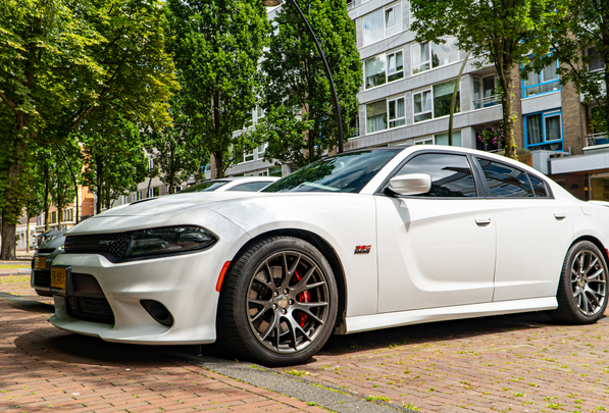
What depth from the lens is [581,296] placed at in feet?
18.8

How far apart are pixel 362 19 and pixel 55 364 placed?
36.6 meters

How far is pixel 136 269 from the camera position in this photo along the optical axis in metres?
3.52

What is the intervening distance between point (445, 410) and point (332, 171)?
235cm

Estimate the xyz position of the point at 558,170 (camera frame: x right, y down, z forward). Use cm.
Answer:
(1207, -170, 2771)

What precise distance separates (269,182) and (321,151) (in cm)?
1627

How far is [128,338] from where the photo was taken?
11.5ft

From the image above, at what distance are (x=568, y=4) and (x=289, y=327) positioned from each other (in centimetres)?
1562

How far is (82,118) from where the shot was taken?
23797 millimetres

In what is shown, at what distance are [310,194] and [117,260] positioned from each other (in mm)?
1385

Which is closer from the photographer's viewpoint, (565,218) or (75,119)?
(565,218)

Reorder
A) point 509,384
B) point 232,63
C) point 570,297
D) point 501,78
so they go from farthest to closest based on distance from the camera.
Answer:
point 232,63 → point 501,78 → point 570,297 → point 509,384

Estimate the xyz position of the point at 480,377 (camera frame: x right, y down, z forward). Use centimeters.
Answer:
(109, 106, 361)

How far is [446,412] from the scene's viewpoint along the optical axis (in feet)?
9.43

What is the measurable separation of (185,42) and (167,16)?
6.06 feet

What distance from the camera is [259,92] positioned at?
76.9 ft

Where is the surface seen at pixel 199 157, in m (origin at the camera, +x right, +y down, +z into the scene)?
(-6.24, -2.91, 34.43)

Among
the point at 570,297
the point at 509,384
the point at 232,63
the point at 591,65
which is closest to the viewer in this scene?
the point at 509,384

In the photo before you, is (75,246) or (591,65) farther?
(591,65)

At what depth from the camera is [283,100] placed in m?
25.0

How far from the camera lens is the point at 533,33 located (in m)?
14.6

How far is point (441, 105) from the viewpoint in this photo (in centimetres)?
3275

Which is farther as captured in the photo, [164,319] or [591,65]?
[591,65]
